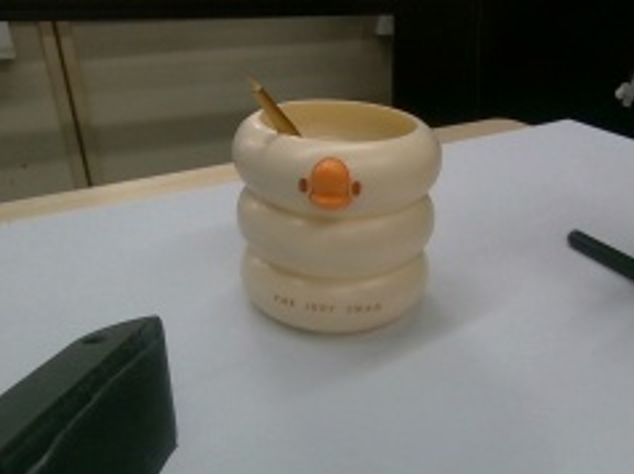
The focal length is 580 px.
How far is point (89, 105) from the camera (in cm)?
133.2
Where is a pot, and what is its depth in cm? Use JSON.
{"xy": [336, 219], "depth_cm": 26.1}
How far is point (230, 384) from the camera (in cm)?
26.1
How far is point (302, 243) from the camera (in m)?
0.27
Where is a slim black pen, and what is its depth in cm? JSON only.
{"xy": [611, 256], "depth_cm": 37.5}
